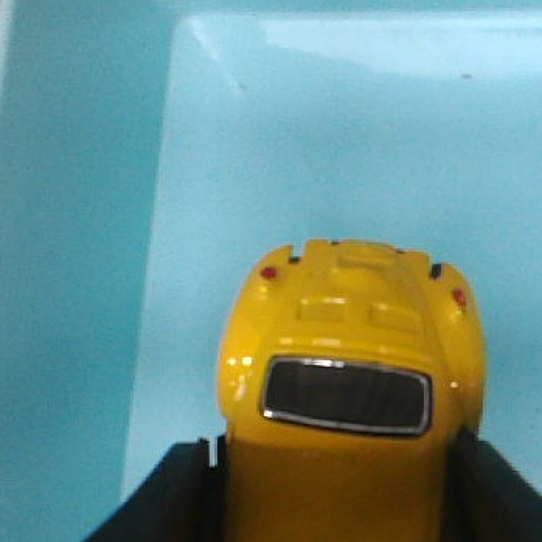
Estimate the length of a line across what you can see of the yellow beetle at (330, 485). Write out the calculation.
True size ≈ 3.3 cm
Edge pixels: (229, 477), (443, 496)
Size in the image = √((443 − 229)² + (496 − 477)²) = 215 px
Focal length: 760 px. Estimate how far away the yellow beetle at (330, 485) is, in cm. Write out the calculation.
Distance from the camera = focal length × true size ÷ size in the image = 760 × 3.3 ÷ 215 = 11.7 cm
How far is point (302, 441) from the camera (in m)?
0.11
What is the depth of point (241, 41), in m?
0.30
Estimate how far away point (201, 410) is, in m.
0.28
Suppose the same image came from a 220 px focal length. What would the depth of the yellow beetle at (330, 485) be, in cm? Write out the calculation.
Distance from the camera = focal length × true size ÷ size in the image = 220 × 3.3 ÷ 215 = 3.4 cm
